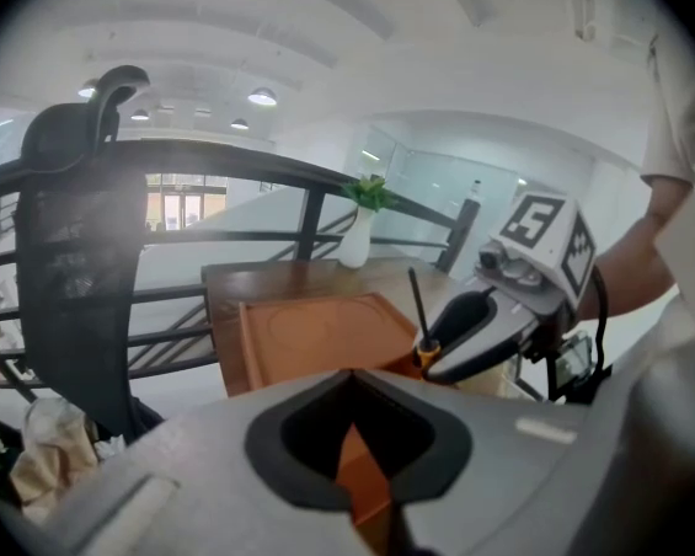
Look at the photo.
- the spot at (231, 155) depth value (cm): 36.7
- range to the spot at (374, 134) (cm): 342.8
- viewer distance to the spot at (252, 281) (cm): 40.9
- the spot at (503, 322) depth value (cm): 12.2
- nearest pick (the spot at (420, 199), the spot at (472, 161)): spot at (472, 161)
- the spot at (503, 322) / the spot at (374, 134) distance (cm): 458.9
